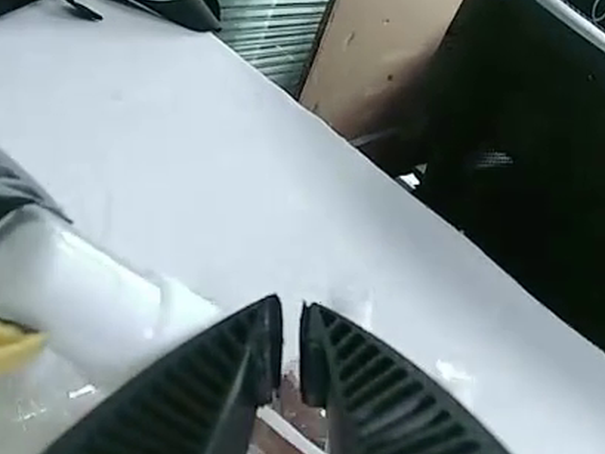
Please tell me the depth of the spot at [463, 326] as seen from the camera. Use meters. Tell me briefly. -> The spot at [463, 326] lies at roughly 0.467 m from the camera.
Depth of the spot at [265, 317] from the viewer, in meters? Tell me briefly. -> The camera is separated from the spot at [265, 317] by 0.135 m.
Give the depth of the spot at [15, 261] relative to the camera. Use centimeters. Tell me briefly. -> From the lens, the spot at [15, 261] is about 10.7 cm away.
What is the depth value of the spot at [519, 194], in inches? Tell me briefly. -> The z-distance from the camera to the spot at [519, 194] is 23.6 in.
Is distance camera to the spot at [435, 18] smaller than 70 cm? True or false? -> False.
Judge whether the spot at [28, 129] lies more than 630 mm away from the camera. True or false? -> False.
